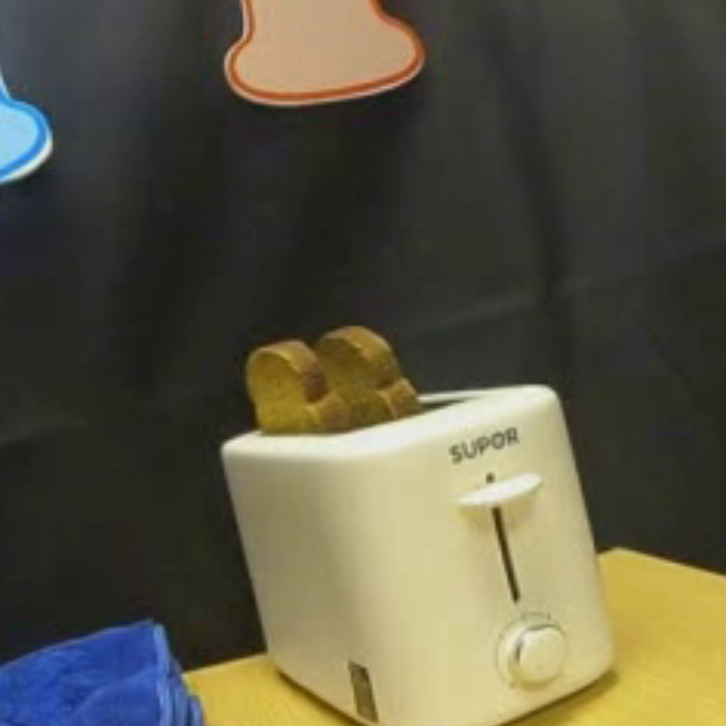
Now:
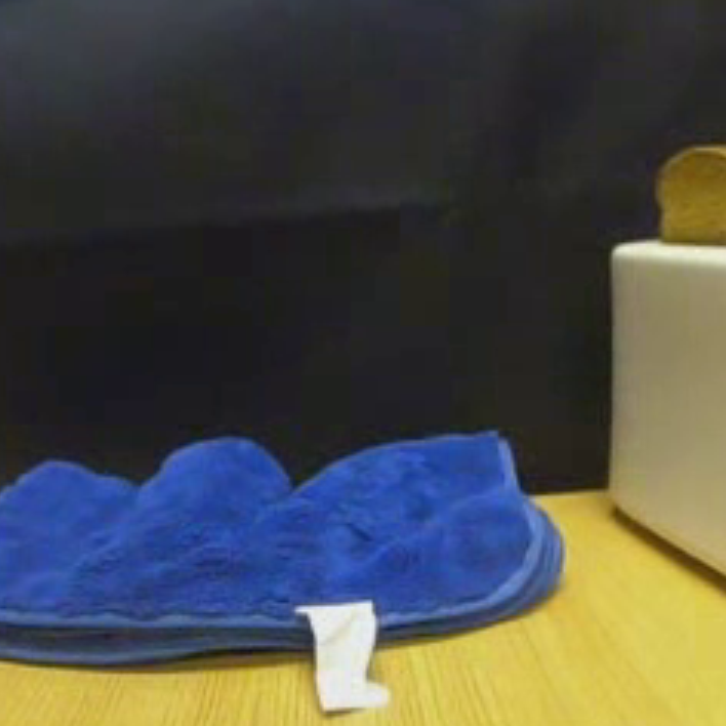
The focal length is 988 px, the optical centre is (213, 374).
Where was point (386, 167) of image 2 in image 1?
[15, 399]
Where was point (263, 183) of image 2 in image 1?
out of view
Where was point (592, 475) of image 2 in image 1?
[252, 641]
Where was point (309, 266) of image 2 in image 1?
out of view
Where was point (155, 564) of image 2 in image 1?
out of view
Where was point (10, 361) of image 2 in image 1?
out of view
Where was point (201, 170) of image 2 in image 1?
out of view
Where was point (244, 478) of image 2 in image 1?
out of view
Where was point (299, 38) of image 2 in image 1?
out of view
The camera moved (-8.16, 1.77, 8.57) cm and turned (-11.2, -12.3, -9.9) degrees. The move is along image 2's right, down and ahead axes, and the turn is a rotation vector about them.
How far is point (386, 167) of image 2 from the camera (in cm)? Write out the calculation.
Match in image 1: (15, 399)
Lens distortion: too large to triangulate
Depth ≈ 54.9 cm
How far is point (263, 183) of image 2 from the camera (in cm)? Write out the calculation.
Match in image 1: out of view, so can't triangulate
Depth ≈ 55.2 cm
